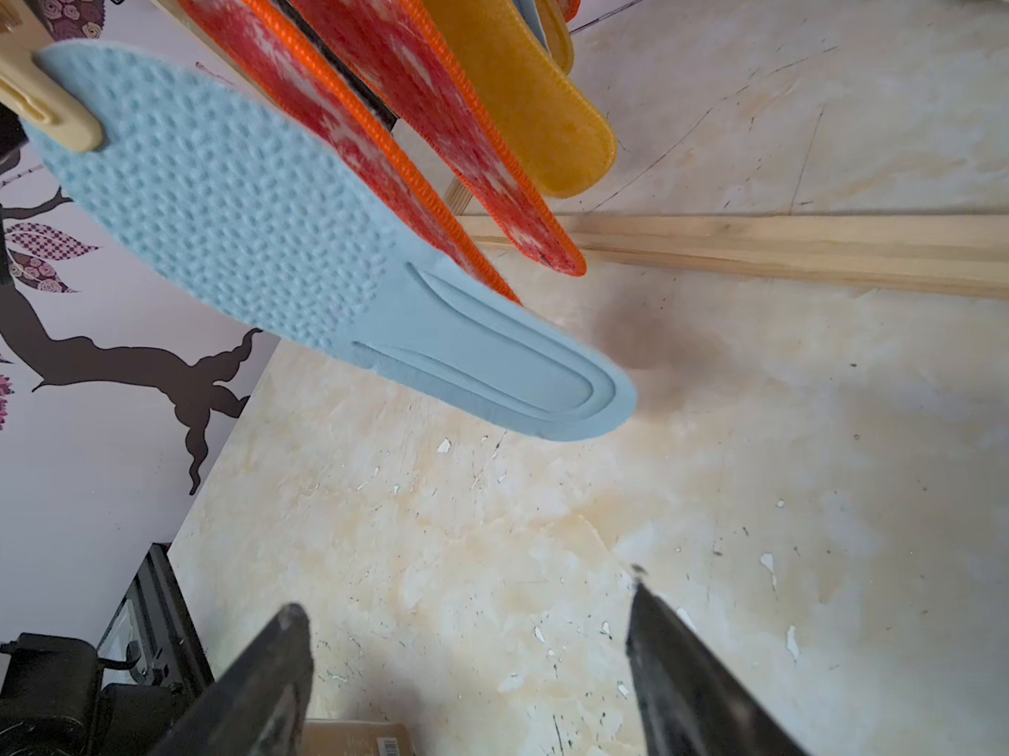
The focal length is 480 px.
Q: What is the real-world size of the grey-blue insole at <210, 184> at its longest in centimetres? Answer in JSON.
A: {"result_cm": 18.1}
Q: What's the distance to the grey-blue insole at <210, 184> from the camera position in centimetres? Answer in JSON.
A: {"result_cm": 12.9}
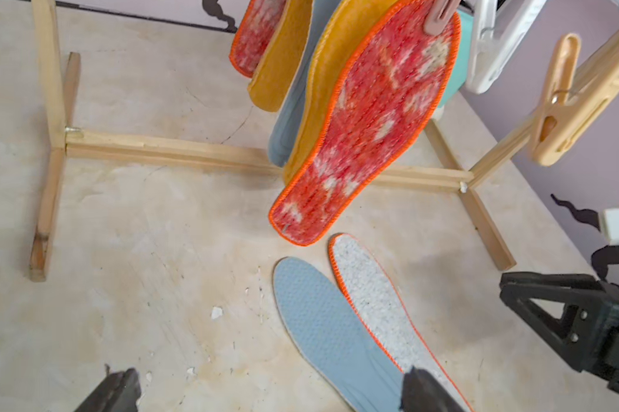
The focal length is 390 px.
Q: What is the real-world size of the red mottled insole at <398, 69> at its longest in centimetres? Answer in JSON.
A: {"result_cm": 20.2}
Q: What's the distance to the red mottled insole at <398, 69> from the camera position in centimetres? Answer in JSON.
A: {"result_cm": 27.9}
